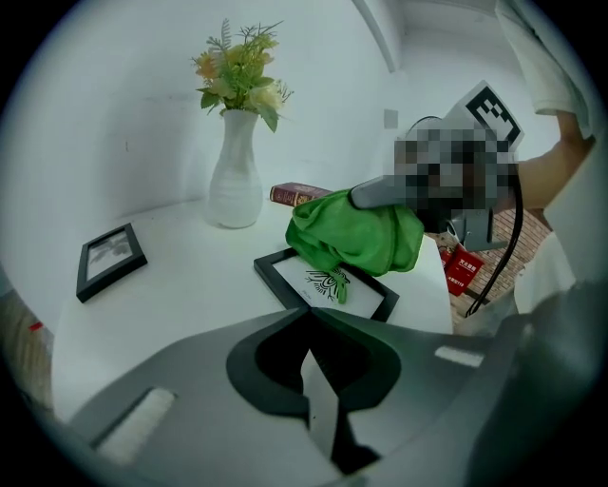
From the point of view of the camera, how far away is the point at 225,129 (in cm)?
18.0

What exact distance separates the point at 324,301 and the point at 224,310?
0.102 meters

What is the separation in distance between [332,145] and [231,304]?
0.866 m

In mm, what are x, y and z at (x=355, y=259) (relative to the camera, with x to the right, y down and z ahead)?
(56, 20, 155)

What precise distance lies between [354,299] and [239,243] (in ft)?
0.601

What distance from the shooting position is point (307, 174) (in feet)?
2.185

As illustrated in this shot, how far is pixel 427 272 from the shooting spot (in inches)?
9.36

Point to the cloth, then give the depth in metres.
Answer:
(355, 230), 0.147 metres

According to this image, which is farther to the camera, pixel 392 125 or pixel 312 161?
pixel 392 125

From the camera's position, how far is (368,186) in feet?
0.403

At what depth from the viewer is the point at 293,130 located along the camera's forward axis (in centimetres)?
48.8

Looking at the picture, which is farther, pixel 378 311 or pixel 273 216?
pixel 273 216

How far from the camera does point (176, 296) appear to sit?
4.57 inches

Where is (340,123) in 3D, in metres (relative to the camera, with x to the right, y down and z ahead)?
(0.200, -0.675, 0.673)

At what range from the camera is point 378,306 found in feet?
0.486

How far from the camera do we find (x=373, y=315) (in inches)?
5.64

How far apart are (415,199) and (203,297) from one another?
0.223 metres

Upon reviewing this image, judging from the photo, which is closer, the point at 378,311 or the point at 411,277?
the point at 378,311
